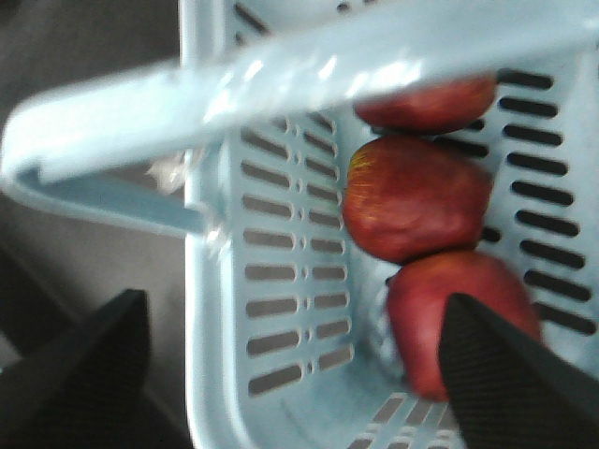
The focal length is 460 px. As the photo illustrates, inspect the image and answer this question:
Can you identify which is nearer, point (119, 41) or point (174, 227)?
point (174, 227)

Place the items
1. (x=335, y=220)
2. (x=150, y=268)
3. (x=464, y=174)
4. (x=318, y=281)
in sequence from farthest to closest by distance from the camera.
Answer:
(x=150, y=268), (x=335, y=220), (x=318, y=281), (x=464, y=174)

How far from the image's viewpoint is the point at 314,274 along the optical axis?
0.263m

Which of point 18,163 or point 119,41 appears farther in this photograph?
point 119,41

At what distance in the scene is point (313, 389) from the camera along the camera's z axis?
0.236 meters

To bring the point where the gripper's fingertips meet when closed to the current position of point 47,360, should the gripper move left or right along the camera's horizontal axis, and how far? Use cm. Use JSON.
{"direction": "left", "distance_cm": 4.4}

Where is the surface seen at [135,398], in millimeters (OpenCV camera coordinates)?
(-39, 44, 111)

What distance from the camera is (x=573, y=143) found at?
27.9 centimetres

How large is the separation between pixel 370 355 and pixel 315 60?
0.247m

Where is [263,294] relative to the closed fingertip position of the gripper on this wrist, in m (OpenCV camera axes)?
(-0.017, 0.008, 0.094)

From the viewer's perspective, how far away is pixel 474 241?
0.806 ft

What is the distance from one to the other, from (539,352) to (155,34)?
449 mm

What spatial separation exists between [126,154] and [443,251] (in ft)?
0.601

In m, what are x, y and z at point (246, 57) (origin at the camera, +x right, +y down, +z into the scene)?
(-0.011, -0.031, 0.093)

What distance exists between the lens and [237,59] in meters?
0.094

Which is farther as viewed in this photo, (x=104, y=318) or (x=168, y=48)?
(x=168, y=48)

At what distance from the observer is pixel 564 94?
0.285 m

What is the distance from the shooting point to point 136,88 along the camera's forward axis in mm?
99

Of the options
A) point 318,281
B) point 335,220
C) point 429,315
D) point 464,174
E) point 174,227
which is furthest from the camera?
point 335,220

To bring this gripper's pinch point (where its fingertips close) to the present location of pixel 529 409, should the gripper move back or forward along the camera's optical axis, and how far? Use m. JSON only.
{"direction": "back", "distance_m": 0.039}

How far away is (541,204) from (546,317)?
66 mm

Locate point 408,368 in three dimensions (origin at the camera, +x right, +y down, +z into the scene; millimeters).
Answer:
(53, 76, 228)

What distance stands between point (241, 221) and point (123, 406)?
11.1 cm

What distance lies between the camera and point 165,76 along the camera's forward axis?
10.0cm

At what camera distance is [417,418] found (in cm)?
23.9

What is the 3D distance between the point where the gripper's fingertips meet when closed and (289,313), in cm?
11.9
